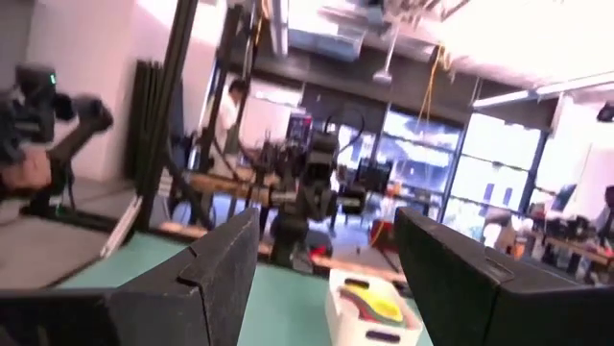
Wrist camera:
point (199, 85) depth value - 3.35 m
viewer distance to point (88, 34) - 3.44 m
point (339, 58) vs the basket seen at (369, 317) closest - The basket seen at (369, 317)
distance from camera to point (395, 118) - 4.73 m
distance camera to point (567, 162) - 4.34 m
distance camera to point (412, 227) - 0.09 m
